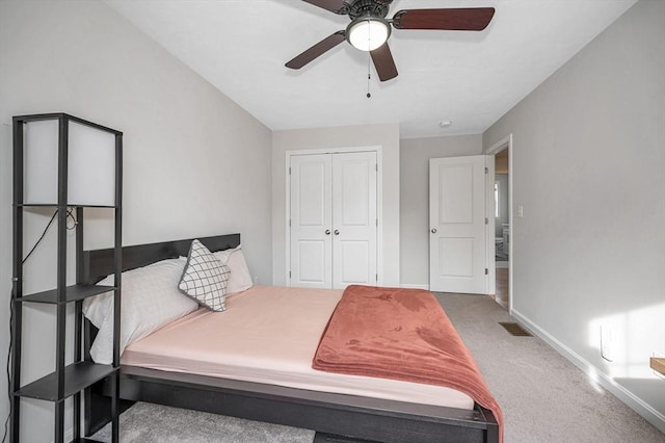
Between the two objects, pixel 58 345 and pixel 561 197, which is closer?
pixel 58 345

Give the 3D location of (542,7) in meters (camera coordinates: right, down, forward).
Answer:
(1.29, -1.31, 1.65)

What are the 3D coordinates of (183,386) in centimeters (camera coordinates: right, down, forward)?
(-73, 80, 132)

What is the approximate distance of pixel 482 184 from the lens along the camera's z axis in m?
4.04

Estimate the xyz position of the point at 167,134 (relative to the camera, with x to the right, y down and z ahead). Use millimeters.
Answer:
(-1266, -667, 2068)

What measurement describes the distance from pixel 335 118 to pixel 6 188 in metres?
2.98

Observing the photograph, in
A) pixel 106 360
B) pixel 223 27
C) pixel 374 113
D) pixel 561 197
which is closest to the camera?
pixel 106 360

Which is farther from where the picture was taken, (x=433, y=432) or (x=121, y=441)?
(x=121, y=441)

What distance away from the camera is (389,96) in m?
2.86

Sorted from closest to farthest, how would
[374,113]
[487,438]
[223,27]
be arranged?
1. [487,438]
2. [223,27]
3. [374,113]

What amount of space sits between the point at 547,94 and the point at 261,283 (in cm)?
372

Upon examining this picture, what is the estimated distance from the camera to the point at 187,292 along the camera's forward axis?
1747 mm

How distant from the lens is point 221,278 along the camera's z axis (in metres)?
2.01

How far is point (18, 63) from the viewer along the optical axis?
1231 mm

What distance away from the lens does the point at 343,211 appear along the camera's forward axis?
3.81 meters

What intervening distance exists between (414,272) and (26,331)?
428cm

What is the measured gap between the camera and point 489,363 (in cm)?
218

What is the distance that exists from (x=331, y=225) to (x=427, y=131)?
80.5 inches

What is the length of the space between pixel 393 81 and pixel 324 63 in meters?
0.70

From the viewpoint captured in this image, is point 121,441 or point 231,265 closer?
point 121,441

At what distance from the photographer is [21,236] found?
1146 millimetres

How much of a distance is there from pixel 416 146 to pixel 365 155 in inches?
48.8

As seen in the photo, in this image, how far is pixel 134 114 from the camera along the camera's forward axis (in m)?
1.80
